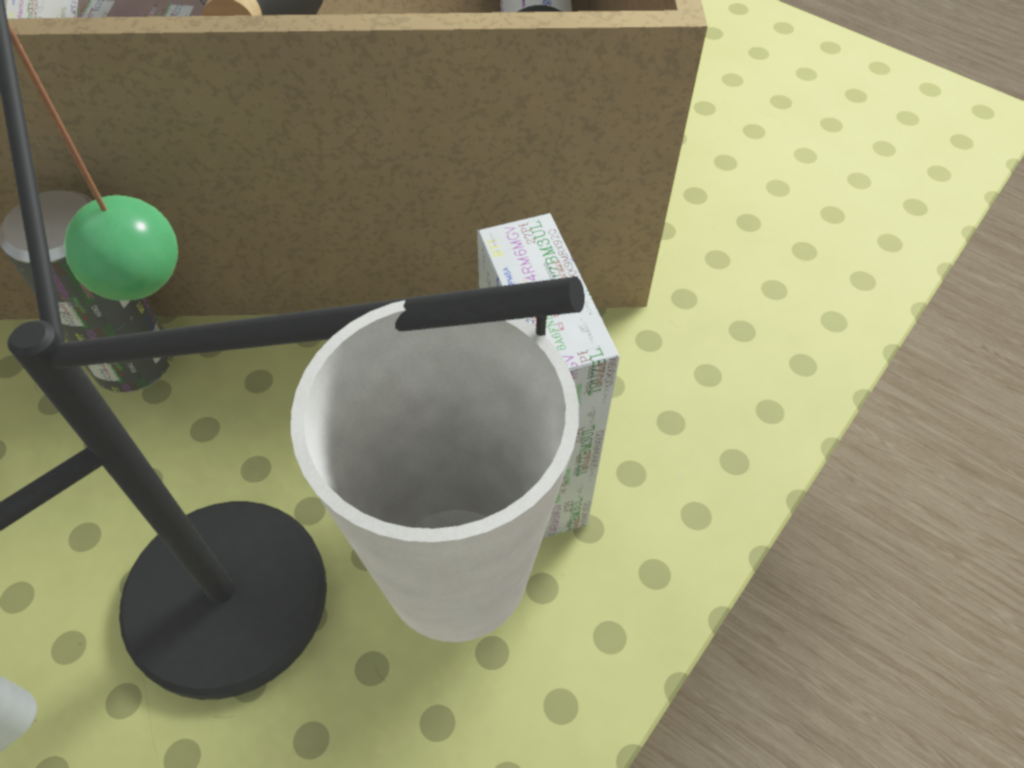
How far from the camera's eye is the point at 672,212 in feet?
2.176

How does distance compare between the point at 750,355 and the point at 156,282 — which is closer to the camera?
the point at 156,282

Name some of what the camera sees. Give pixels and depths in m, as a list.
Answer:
- cup (439, 460): 0.273 m

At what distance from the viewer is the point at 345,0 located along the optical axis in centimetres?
80.3

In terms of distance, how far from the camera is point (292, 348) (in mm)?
591

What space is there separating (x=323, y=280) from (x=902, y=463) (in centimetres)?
125.8

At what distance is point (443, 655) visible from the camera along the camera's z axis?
0.478 m

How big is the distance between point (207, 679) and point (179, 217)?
0.873ft

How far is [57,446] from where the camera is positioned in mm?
548

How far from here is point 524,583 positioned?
0.261 m

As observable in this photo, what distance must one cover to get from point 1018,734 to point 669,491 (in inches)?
42.51

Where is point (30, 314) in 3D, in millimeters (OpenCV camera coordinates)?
(-328, -47, 599)

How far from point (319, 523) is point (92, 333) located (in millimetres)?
173

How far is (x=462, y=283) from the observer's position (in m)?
0.585

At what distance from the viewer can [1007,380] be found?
1.623 metres

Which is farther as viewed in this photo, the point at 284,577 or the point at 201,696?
the point at 284,577

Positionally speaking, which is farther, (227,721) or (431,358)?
(227,721)

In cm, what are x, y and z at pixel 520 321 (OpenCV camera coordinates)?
(0.2, -1.5, 21.8)
